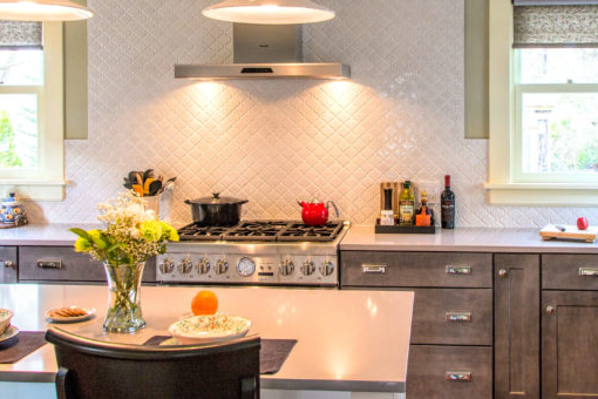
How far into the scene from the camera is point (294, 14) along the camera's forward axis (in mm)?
2599

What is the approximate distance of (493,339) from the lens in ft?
12.8

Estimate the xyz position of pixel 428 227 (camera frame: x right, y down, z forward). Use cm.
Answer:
(73, 15, 422)

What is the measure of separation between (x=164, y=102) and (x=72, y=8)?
217cm

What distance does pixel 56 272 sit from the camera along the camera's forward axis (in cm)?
423

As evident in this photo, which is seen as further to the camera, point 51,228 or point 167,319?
point 51,228

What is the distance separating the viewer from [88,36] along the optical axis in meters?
4.67

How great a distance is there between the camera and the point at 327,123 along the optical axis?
4.49 m

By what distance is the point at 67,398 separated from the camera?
1.68 metres

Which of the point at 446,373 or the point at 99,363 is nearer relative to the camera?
the point at 99,363

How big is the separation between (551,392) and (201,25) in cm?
286

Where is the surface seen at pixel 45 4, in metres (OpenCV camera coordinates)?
(-0.79, -0.61, 2.35)

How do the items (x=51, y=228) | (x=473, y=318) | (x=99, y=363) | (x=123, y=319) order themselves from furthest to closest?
(x=51, y=228), (x=473, y=318), (x=123, y=319), (x=99, y=363)

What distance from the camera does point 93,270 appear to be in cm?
420

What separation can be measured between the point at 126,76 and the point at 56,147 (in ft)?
2.04

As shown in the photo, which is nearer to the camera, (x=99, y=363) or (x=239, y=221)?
(x=99, y=363)

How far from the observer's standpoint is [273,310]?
2.67 m

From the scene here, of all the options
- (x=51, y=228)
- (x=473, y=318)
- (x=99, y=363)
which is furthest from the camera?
(x=51, y=228)

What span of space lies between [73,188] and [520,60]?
2848mm

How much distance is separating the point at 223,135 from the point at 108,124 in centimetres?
74

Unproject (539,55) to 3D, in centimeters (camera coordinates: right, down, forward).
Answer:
(143, -85, 430)

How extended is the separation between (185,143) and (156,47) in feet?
2.03

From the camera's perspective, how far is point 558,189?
4.28 meters
